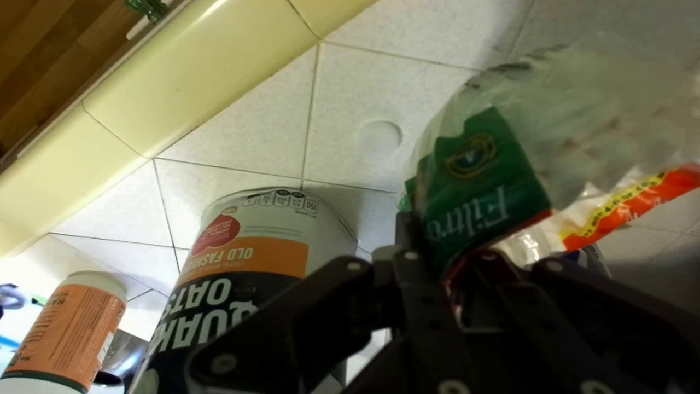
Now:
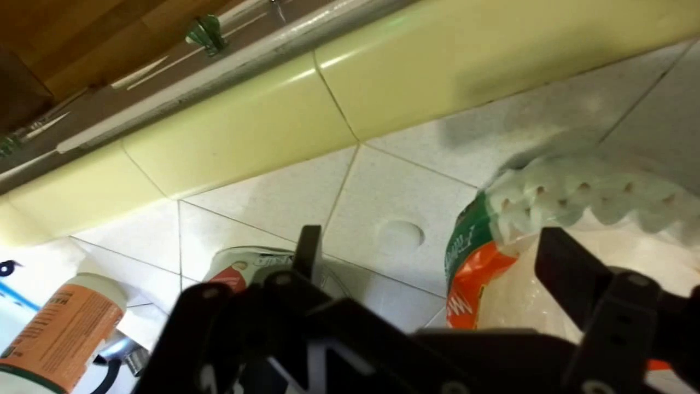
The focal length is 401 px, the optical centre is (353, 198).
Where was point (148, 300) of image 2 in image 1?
[147, 286]
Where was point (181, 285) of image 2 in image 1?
[177, 259]
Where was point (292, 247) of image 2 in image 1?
[277, 182]
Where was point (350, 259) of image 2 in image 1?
[336, 181]
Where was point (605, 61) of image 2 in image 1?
out of view
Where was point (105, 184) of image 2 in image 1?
[74, 156]
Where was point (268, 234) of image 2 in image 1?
[250, 173]
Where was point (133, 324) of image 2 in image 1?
[136, 319]
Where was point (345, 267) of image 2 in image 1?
[334, 191]
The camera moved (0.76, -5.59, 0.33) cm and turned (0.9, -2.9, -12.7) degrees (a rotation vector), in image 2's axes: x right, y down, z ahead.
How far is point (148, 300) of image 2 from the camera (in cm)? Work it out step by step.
In image 1: (147, 286)
Lens distortion: small
With the camera's turn undone = (147, 286) rotated by (-0.9, 2.9, 12.7) degrees = (157, 246)
Shift in y = 246 − 300 = -54 px
Pixels from centre = 246 − 198 = 48 px
Depth = (focal length × move down − pixels from centre × move ahead) ÷ shift = (401 × (-5.59) − 48 × 0.33) ÷ (-54) = (-2241.59 − 15.84) ÷ (-54) = -2257.43 ÷ (-54) = 41.8 cm
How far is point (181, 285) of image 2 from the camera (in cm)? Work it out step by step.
In image 1: (177, 259)
Lens distortion: small
With the camera's turn undone = (177, 259) rotated by (-0.9, 2.9, 12.7) degrees = (191, 227)
Shift in y = 227 − 285 = -58 px
Pixels from centre = 227 − 198 = 29 px
Depth = (focal length × move down − pixels from centre × move ahead) ÷ shift = (401 × (-5.59) − 29 × 0.33) ÷ (-58) = (-2241.59 − 9.57) ÷ (-58) = -2251.16 ÷ (-58) = 38.8 cm
